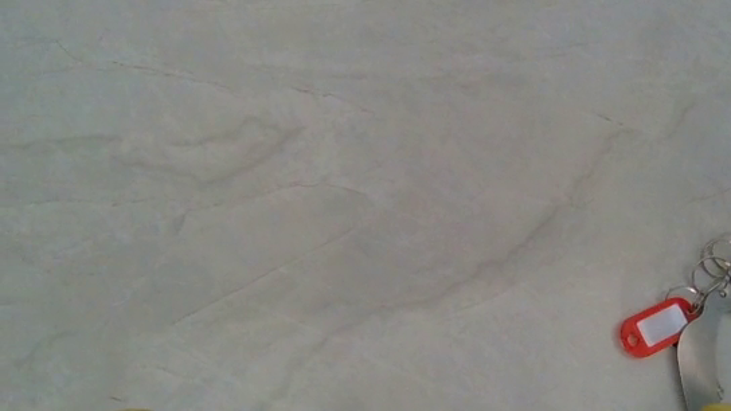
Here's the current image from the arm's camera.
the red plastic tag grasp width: 23 millimetres.
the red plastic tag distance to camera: 286 millimetres.
